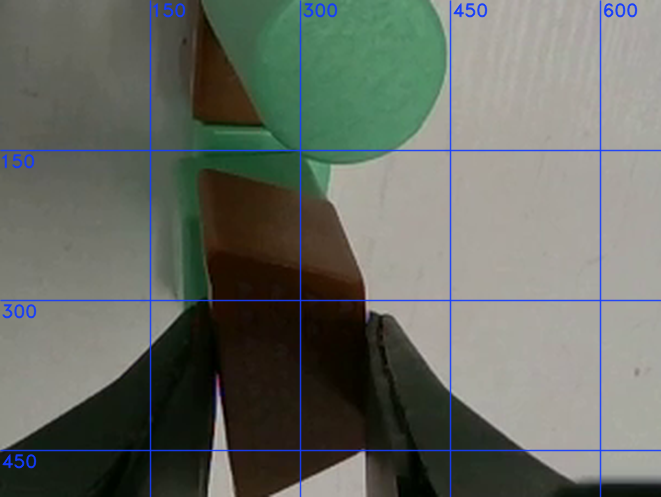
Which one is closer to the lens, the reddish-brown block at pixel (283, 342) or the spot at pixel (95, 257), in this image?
The reddish-brown block at pixel (283, 342)
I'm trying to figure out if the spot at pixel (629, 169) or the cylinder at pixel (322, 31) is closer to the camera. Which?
The cylinder at pixel (322, 31)
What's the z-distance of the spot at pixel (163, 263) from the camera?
~9.0 in
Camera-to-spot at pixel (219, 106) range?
~7.0 in
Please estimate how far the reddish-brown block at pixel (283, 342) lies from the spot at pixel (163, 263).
~4.0 in
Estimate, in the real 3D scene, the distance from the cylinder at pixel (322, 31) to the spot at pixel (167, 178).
~4.3 in
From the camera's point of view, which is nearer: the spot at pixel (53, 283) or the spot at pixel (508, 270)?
The spot at pixel (53, 283)
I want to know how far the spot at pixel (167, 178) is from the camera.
~8.5 in
